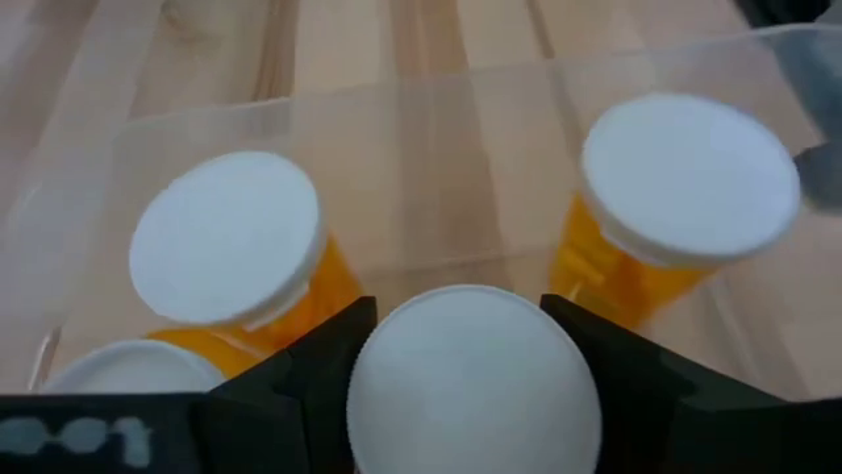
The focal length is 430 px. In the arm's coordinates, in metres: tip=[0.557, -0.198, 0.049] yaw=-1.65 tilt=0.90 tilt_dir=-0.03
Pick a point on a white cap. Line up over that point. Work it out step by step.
White cap: at (475, 402)
Where the gripper would land: (461, 363)
Error right in the image ≈ 0.000 m
Error up in the image ≈ -0.028 m
Image right, in the arm's axes = (cos(yaw), sin(yaw)) = (cos(-1.65), sin(-1.65)) = (-0.079, -0.997)
Image up, in the arm's axes = (-sin(yaw), cos(yaw)) = (0.997, -0.079)
Move = error right × image right + error up × image up = 0.000 × (-0.079, -0.997) + (-0.028) × (0.997, -0.079) = (-0.028, 0.002) m
Goal = tip + move = (0.557, -0.198) + (-0.028, 0.002) = (0.529, -0.196) m
Length of the move = √((-0.028)² + 0.002²) = 0.028 m
Lined up before the move (within 0.02 m)? 0.028 ≥ 0.02, so no
